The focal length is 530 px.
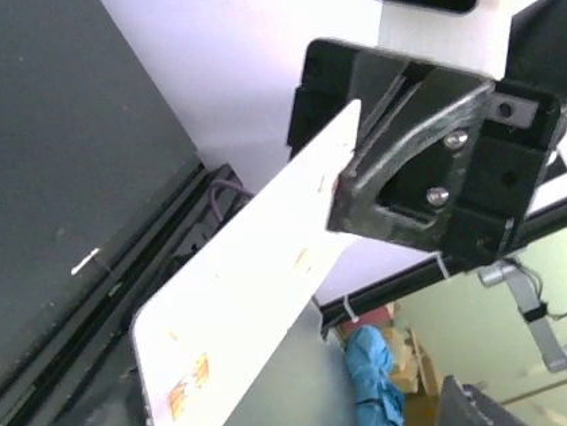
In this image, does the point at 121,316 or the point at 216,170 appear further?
the point at 216,170

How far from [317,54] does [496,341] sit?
3.33 m

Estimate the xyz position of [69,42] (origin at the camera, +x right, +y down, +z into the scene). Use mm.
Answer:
(-222, -176, 550)

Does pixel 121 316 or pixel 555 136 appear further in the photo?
pixel 121 316

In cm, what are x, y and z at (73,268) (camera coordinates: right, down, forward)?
(-16.1, 4.3, 40.5)

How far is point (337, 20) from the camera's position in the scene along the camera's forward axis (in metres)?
0.70

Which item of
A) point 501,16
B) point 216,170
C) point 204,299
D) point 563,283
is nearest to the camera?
point 204,299

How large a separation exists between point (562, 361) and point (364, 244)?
363 millimetres

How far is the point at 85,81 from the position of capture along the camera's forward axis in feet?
1.78

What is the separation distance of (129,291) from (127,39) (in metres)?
0.43

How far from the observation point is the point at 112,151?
528 mm

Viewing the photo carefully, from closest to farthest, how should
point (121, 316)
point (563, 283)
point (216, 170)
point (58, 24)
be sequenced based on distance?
point (121, 316) < point (58, 24) < point (216, 170) < point (563, 283)

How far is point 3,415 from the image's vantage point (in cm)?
30.1

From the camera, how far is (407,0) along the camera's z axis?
18.9cm

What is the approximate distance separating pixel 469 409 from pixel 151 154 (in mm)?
551

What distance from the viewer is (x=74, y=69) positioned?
0.53 meters

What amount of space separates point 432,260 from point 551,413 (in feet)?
10.22

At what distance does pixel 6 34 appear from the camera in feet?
1.51

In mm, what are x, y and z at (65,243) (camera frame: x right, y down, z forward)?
(-169, 24, 410)

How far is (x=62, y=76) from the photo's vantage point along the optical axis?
1.677 feet

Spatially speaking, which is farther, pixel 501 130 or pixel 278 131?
pixel 278 131

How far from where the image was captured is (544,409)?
3272mm

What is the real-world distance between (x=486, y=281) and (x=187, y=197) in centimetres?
46.4
